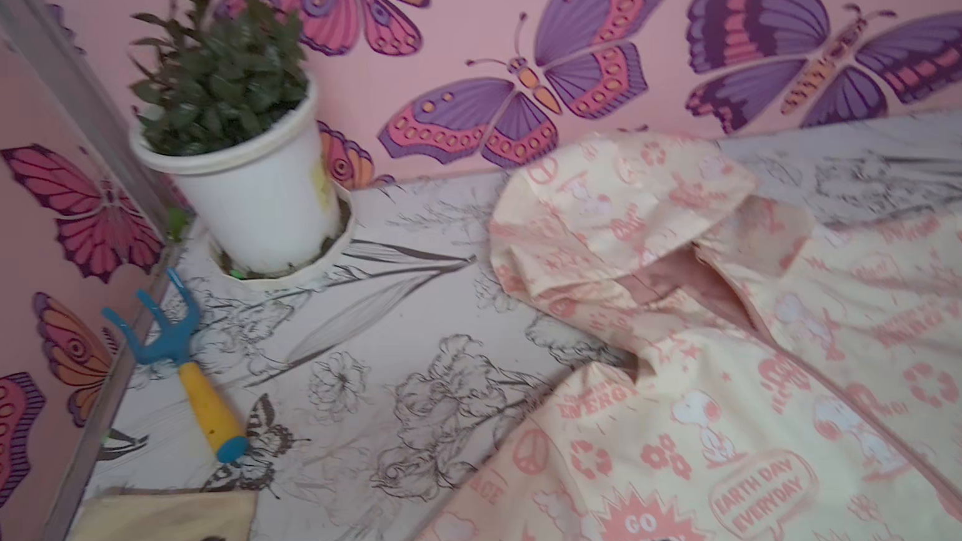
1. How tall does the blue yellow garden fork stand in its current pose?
It's 0.024 meters tall.
